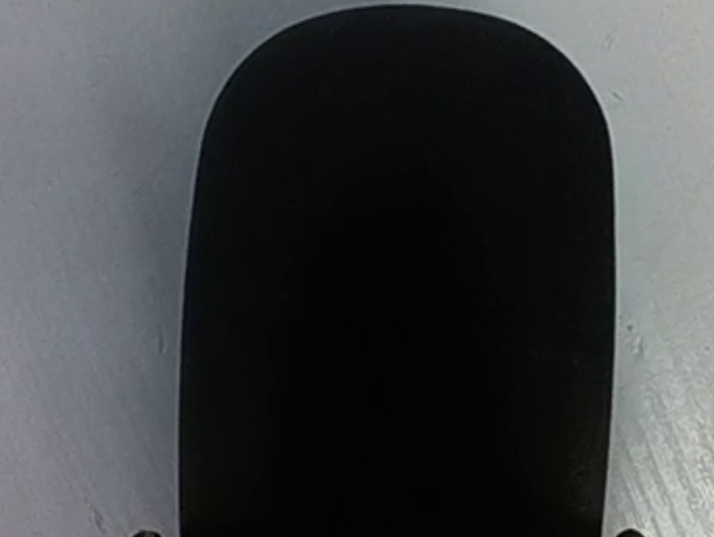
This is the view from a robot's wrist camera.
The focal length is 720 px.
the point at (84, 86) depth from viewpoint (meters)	0.138
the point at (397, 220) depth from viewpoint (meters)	0.094
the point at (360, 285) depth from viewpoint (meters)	0.094
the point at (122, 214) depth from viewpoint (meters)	0.136
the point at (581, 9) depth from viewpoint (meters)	0.120
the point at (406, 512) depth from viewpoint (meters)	0.090
